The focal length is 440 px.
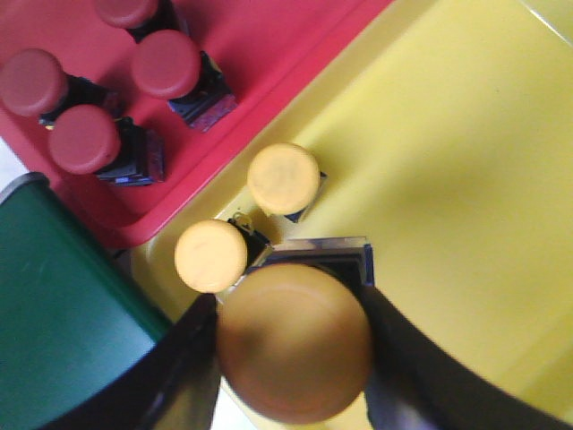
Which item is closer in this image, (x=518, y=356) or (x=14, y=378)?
(x=14, y=378)

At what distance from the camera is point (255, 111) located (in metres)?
0.28

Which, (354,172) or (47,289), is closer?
(47,289)

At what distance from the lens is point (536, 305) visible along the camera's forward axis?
271 millimetres

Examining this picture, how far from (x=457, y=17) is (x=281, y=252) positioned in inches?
9.42

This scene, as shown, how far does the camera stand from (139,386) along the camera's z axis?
2.92 inches

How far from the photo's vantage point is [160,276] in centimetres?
28.8

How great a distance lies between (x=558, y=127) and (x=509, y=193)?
5.1 centimetres

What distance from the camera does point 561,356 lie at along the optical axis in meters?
0.27

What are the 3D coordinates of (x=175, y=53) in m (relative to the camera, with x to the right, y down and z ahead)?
(-0.058, -0.081, 0.238)

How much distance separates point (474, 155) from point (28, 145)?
0.29 m

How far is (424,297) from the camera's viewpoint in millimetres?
281

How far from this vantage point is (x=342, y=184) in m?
0.29

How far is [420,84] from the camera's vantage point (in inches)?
11.55

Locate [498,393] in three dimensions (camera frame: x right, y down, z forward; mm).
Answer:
(33, 29, 69)

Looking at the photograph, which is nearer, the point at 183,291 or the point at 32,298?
the point at 32,298

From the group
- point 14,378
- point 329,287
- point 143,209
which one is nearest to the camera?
point 329,287

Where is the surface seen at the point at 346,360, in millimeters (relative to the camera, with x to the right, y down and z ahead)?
(13, 33, 94)

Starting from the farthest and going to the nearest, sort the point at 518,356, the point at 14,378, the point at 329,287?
the point at 518,356 > the point at 14,378 > the point at 329,287

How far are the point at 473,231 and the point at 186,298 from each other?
0.617 ft

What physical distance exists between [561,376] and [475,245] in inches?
3.48

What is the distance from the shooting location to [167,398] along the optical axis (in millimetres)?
70

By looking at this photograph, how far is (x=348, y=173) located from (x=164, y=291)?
0.14 metres
